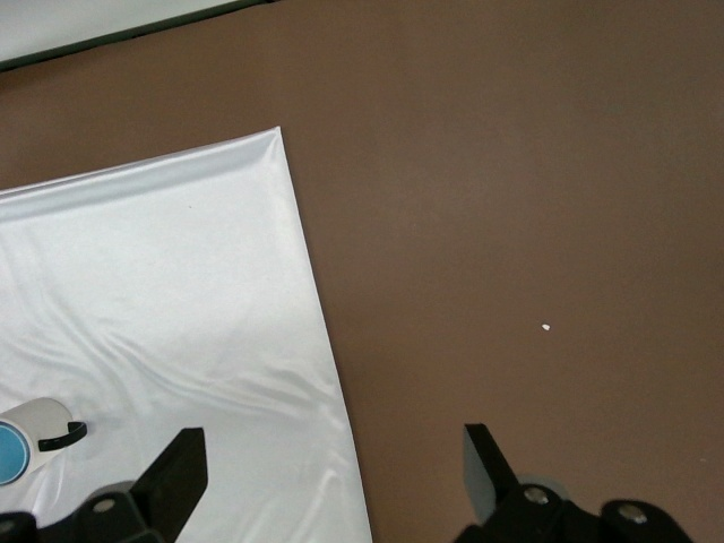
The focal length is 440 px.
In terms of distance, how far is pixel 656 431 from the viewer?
0.618 meters

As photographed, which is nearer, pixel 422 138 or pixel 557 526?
pixel 557 526

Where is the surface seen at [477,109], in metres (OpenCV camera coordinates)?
(0.155, -0.225, 0.598)

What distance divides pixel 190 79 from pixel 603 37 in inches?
22.38

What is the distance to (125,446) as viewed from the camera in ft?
2.074

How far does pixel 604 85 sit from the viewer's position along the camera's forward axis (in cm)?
59.2

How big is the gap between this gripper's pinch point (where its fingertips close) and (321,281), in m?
0.458

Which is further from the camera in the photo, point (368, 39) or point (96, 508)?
point (368, 39)

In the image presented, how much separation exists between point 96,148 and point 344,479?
1.927ft

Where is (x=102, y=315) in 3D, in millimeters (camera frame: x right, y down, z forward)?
(-376, 60, 622)

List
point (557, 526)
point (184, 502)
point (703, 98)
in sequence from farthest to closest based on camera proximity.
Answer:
point (703, 98) → point (184, 502) → point (557, 526)

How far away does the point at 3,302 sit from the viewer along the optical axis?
623 mm

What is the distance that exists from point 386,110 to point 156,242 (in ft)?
1.217

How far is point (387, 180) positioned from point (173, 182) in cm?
29.9

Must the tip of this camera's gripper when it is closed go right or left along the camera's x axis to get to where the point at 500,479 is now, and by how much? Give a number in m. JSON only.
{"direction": "right", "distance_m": 0.047}

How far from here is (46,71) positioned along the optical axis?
60.7 centimetres

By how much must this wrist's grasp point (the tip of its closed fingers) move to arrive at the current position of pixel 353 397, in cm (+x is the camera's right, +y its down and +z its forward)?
(-0.5, 11.8, 46.1)

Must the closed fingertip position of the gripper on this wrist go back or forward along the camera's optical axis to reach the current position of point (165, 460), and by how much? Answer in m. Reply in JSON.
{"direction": "back", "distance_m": 0.039}

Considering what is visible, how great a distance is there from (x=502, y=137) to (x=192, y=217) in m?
0.445

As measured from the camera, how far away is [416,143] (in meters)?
0.603

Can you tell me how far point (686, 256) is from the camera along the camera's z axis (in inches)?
23.74

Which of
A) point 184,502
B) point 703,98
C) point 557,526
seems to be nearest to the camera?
point 557,526

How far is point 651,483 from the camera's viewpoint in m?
0.623

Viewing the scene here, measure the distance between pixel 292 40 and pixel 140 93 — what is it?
224mm

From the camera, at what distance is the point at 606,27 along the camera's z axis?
0.587 m

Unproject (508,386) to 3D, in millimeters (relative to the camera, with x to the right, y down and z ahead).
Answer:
(204, 160, 619)

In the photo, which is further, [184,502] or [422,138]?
[422,138]
